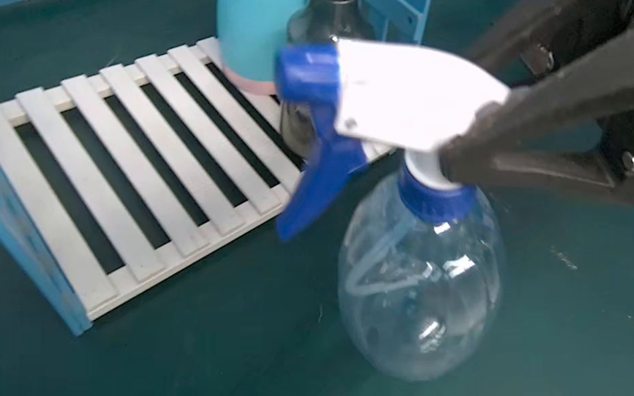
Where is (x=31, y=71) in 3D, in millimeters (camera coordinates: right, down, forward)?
(-241, -106, 475)

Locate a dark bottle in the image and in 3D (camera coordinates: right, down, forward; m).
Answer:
(331, 7), at (0.013, -0.126, 0.325)

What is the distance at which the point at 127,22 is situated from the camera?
1.713ft

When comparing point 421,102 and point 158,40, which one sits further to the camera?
point 158,40

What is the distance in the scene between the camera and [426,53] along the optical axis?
137 mm

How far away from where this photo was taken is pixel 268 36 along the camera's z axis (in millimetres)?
414

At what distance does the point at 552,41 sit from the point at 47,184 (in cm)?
38.5

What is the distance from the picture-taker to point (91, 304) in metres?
0.345

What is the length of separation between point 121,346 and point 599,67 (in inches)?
12.77

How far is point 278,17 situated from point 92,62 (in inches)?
7.54

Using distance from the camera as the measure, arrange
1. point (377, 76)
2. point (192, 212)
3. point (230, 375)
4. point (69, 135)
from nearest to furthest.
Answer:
point (377, 76)
point (230, 375)
point (192, 212)
point (69, 135)

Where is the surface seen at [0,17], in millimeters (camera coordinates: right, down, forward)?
(-285, -161, 512)

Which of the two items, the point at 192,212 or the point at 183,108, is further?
the point at 183,108

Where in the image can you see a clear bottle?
[420,275]

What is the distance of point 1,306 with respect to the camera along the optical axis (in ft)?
1.164

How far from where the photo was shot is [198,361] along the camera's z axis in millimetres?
332

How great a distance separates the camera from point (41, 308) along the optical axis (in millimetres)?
354

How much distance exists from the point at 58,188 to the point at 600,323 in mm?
445

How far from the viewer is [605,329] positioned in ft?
1.118

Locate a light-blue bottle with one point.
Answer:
(257,20)
